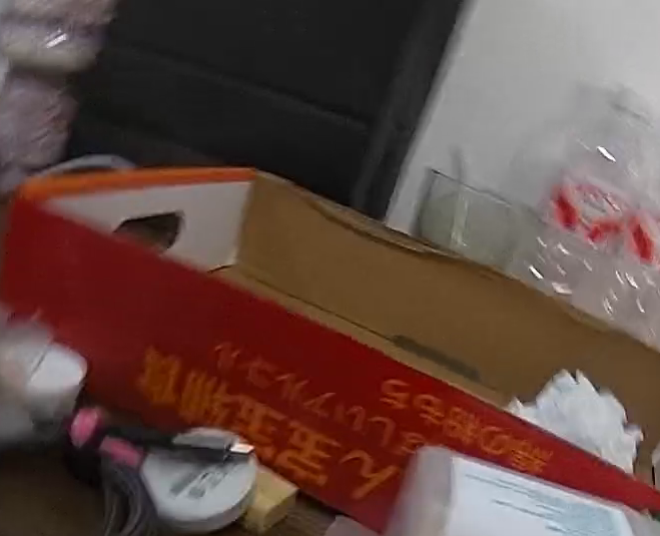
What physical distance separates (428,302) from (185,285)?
236 mm

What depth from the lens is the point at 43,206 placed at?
28.8cm

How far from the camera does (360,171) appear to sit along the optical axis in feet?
1.721

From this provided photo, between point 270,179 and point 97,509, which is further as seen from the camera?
point 270,179

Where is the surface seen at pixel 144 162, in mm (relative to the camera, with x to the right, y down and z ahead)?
(-146, -89, 582)

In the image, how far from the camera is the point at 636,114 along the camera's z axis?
534 millimetres

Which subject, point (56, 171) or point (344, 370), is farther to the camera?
point (56, 171)

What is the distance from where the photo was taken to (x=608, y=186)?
0.529 metres

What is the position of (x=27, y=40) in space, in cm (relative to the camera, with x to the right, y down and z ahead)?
(-26.6, -21.8, 61.0)

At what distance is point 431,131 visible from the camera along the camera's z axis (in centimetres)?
62.2

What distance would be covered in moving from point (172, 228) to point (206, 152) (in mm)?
142

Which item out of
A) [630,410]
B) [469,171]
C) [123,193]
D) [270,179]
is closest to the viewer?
[123,193]

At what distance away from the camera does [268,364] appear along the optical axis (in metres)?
0.264

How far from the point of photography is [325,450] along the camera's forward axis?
0.263 m

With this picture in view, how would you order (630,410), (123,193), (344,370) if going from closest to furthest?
(344,370) → (123,193) → (630,410)

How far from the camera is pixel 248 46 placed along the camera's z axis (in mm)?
547

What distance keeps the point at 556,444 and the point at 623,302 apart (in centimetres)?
32.6

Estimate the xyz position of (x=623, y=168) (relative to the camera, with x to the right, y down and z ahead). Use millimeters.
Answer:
(217, -85, 536)

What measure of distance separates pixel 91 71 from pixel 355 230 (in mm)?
283

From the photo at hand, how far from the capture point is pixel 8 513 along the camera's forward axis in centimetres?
21.8

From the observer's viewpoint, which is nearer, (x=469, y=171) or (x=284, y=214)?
(x=284, y=214)

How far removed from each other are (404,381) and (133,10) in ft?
1.500

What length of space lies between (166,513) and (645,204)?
42.6 centimetres
